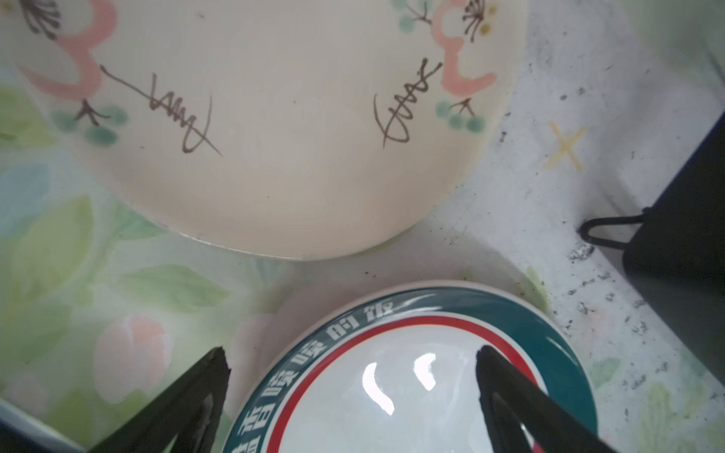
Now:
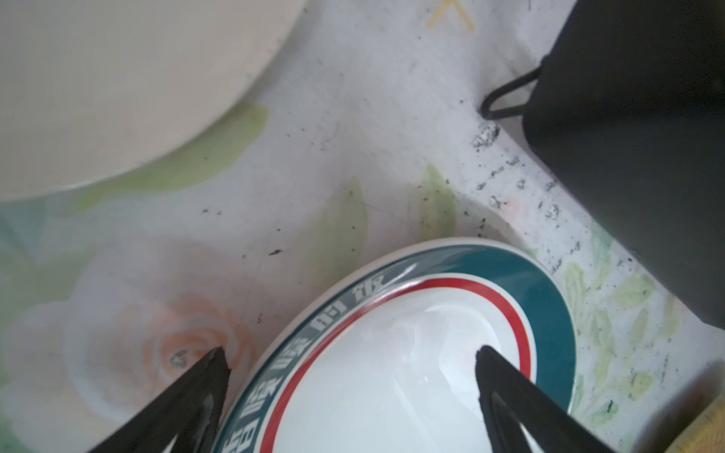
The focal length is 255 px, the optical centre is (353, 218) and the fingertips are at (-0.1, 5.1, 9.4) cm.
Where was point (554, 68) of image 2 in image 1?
[658, 223]
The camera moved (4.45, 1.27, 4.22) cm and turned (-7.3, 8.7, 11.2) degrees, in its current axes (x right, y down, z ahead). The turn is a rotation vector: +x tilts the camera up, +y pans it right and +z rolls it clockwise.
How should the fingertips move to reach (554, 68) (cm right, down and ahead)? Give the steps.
Same point in image 1: (658, 223)
Lens distortion: small, but non-square pixels can throw off triangulation
Depth ≈ 9.7 cm
Right of the camera ≈ 7.7 cm
Down from the camera ≈ -5.4 cm
From the fingertips = (right, down, depth) − fingertips = (7.7, -5.4, 9.7) − (-0.1, 5.1, 9.4) = (7.8, -10.5, 0.3) cm
If I closed now, would that point be between the fingertips? no
